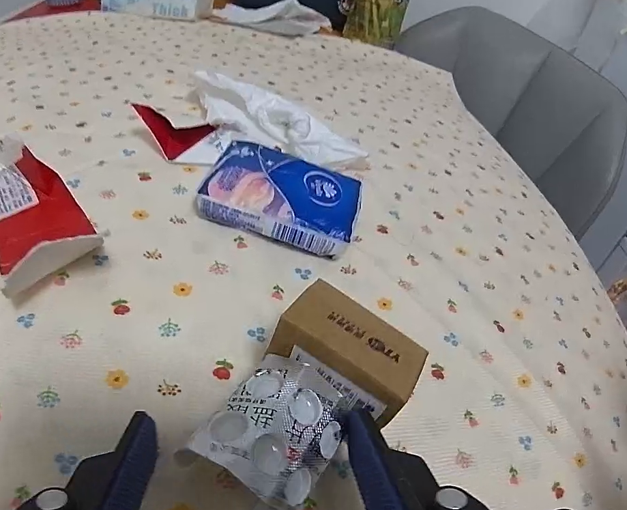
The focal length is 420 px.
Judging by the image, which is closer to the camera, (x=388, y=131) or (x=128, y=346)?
(x=128, y=346)

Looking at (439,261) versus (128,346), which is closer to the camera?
(128,346)

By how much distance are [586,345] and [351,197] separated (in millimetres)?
174

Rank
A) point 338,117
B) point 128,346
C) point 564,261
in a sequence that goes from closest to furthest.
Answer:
1. point 128,346
2. point 564,261
3. point 338,117

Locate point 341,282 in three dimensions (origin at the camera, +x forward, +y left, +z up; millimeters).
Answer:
(190, -13, -12)

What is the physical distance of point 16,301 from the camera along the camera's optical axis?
0.132m

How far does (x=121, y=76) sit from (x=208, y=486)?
31.9 cm

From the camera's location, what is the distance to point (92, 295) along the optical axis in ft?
0.476

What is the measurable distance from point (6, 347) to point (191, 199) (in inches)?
4.52

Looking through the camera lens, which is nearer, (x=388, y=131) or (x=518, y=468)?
(x=518, y=468)

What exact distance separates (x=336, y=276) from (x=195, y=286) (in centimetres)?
6.4

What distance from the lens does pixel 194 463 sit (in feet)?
0.367

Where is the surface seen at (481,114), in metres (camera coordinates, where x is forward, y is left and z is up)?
(0.719, -0.320, 0.269)

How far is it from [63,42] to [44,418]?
16.63 inches

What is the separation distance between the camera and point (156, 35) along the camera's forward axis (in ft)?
1.336

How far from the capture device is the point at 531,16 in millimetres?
977

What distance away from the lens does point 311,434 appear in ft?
0.339

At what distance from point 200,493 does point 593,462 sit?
0.186 metres

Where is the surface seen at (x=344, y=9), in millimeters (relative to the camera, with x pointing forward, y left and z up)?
(619, -66, 413)

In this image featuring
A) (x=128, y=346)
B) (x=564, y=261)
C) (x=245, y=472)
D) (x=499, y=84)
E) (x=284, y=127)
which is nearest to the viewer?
(x=245, y=472)

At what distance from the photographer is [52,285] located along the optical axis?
0.142 m

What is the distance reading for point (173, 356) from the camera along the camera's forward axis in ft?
0.451

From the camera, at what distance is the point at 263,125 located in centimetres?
25.3
